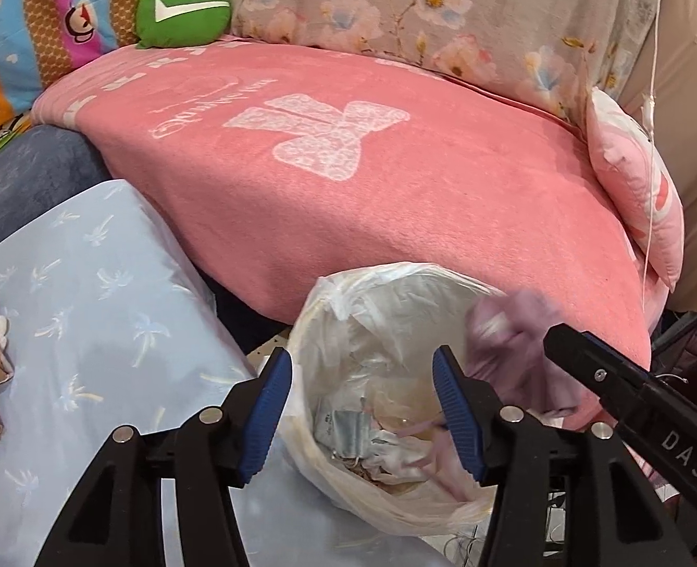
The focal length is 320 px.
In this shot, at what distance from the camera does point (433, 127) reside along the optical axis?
1.584ft

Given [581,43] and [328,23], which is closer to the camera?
[581,43]

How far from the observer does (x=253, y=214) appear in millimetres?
370

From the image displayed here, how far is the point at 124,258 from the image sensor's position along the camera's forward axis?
28.6 cm

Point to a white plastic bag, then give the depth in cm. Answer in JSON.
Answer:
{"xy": [388, 276], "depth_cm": 30.7}

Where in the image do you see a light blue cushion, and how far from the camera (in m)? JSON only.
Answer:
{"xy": [96, 295], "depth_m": 0.252}

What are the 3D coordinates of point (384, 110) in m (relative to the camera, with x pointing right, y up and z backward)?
(0.060, 0.299, -0.495)

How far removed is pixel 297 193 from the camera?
0.336 metres

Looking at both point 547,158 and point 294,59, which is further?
point 294,59

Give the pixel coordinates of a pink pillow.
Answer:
(638, 201)

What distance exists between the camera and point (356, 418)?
38.6cm

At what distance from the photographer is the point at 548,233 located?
35.4 cm

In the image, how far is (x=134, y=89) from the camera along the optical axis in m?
0.477

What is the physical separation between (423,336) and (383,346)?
5.2cm

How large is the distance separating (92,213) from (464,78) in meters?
0.902

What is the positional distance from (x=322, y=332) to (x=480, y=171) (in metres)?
0.322

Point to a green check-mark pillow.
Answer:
(185, 11)

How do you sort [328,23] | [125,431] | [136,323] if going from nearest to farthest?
[125,431] < [136,323] < [328,23]

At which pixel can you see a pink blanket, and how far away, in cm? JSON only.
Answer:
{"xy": [357, 201], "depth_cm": 33.0}

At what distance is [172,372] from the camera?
0.227m

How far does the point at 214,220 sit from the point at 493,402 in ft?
1.368

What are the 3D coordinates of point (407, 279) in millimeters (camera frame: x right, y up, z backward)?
(59, 4, -320)
